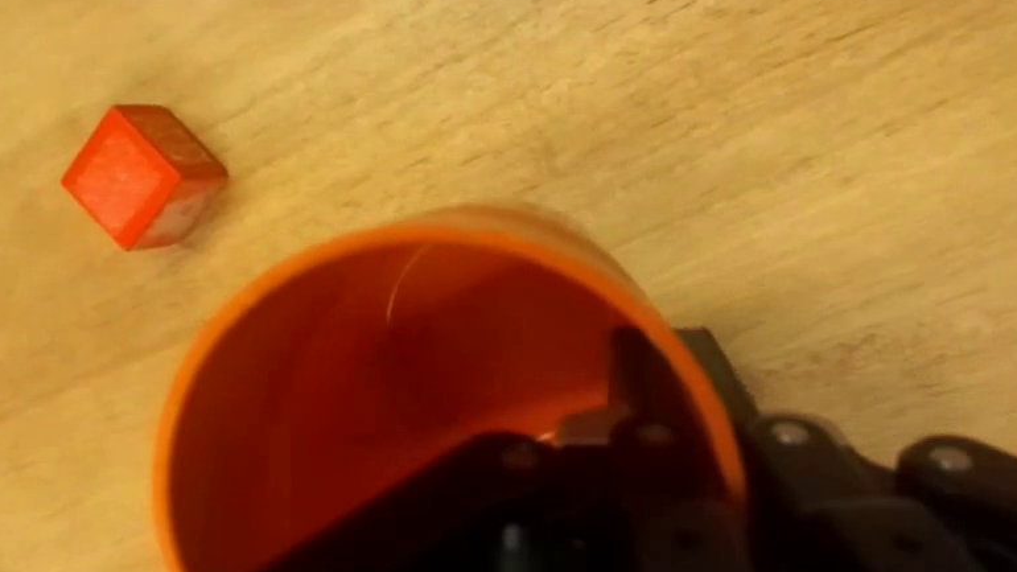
Is the breadth of the small red block smaller than 2 centimetres?
Options: Yes | No
=> No
Report the point-to-point distance between the orange cup located at (375,370) and the small red block located at (131,177).
Options: 29.8 centimetres | 17.0 centimetres
=> 17.0 centimetres
Which lies at a shorter distance from the camera: the small red block or the orange cup?
Options: the orange cup | the small red block
=> the orange cup
